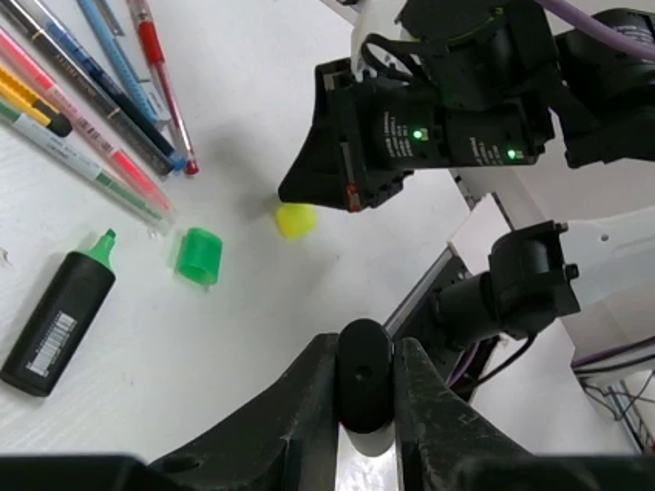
Query: What depth does the camera see the pens near (x=79, y=71) at in meters? A rough figure will do.
Result: The estimated depth of the pens near (x=79, y=71) from the camera is 0.38 m.
Query: Tell me the depth offset from the black barrel near (x=363, y=366) to the green cap near (x=198, y=253). (Unit: meters) A rough figure will do.
Result: The additional distance from the camera to the green cap near (x=198, y=253), beyond the black barrel near (x=363, y=366), is 0.27 m.
Query: Please report the distance between the lens and the yellow cap near (x=297, y=220). (Unit: meters) A rough figure will do.
Result: The range from the camera to the yellow cap near (x=297, y=220) is 0.49 m.
Query: Find the depth of the surface at (x=481, y=30). (Unit: meters) A rough figure will do.
Result: The scene depth at the surface at (x=481, y=30) is 0.30 m.
Query: For this image, determine the depth of the green-tipped highlighter near (x=61, y=318). (Unit: meters) A rough figure will do.
Result: The camera sees the green-tipped highlighter near (x=61, y=318) at a depth of 0.31 m.
Query: Which lies at a shorter distance from the camera: the surface at (x=587, y=331) or the surface at (x=40, y=414)?
Result: Looking at the surface at (x=587, y=331) and the surface at (x=40, y=414), what sits nearer the lens is the surface at (x=40, y=414).
Query: Please compute the straight-line distance between the black barrel near (x=363, y=366) and the green-tipped highlighter near (x=61, y=318). (Unit: meters) A rough figure will do.
Result: distance from the black barrel near (x=363, y=366) to the green-tipped highlighter near (x=61, y=318) is roughly 0.23 m
